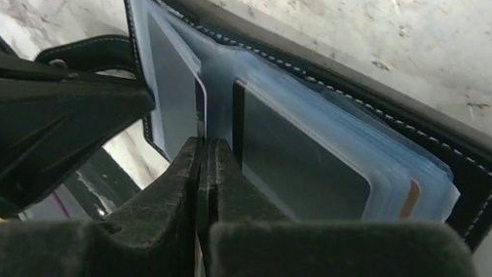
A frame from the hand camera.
Prompt: Horizontally speaking, is the card holder seen at 485,173 right of the tool tip? Write 1 for yes and 0 for no.
Response: 1

Prompt: i need the depth for the card holder seen at 485,173
(Unit: inches) Digits only.
Response: 3.8

